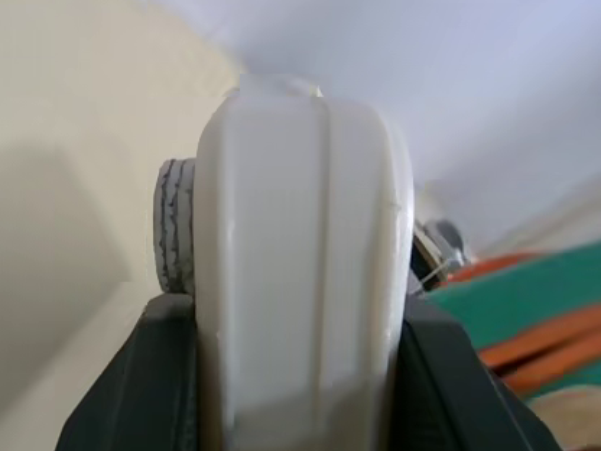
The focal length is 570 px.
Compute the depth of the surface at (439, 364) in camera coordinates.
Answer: The distance from the camera to the surface at (439, 364) is 70 millimetres.
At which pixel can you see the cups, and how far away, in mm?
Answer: I'd need a view that shows the cups, and this one doesn't.
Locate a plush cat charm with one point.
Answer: I don't see the plush cat charm anywhere in the frame.
